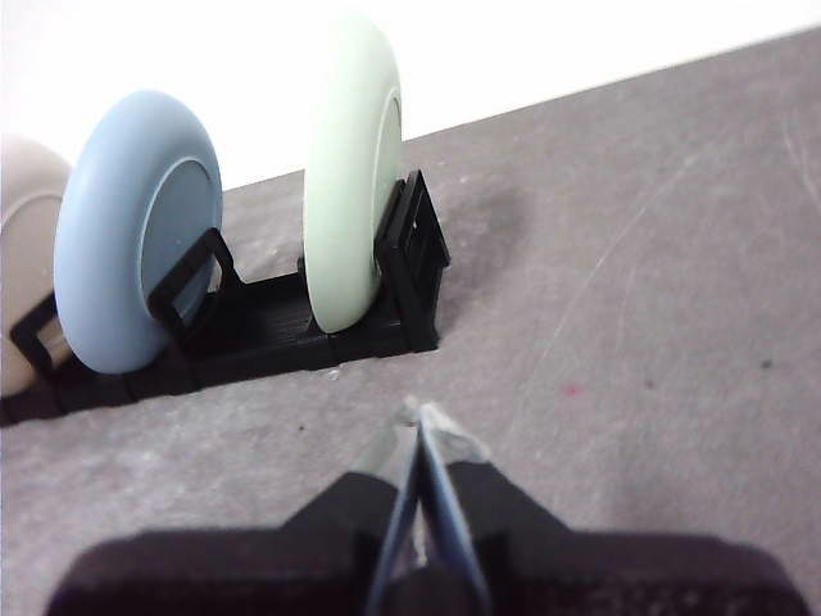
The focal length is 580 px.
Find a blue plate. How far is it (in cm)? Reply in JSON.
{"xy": [135, 230], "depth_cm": 34.7}
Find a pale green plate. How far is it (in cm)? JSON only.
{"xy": [350, 181], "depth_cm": 29.1}
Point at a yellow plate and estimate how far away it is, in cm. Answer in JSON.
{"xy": [23, 257], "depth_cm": 42.1}
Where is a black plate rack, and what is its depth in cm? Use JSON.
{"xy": [276, 320], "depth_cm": 46.0}
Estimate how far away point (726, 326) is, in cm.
30.5
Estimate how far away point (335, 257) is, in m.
0.300
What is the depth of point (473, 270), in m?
0.436
